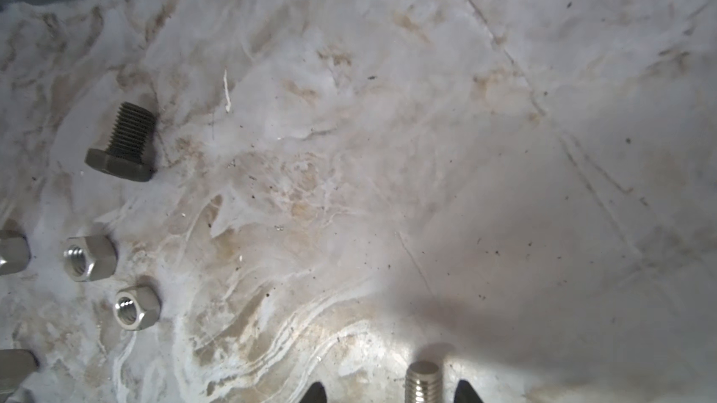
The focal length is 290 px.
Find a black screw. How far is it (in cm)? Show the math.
Position in the image: (118, 161)
Edges: (115, 176), (138, 106)
Apparent size = √((138 − 115)² + (176 − 106)²) = 74 px
Physical size ≈ 3.4 cm
Distance from the camera = focal length × physical size / apparent size = 290 × 3.4 / 74 = 13.3 cm
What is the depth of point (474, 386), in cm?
12.4
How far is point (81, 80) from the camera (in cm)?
15.9
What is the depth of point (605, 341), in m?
0.110
